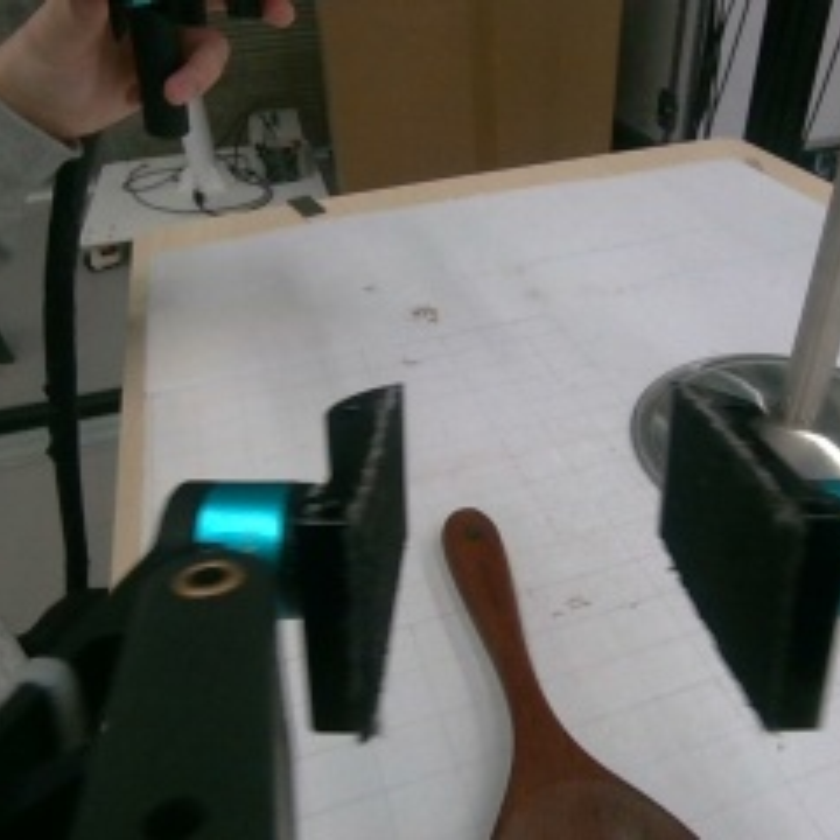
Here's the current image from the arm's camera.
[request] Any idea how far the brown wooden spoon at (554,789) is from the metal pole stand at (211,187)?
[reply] Around 86.6 inches
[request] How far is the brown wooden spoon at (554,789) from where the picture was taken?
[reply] Around 8.6 inches
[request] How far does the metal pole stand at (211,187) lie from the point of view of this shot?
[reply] Around 84.6 inches
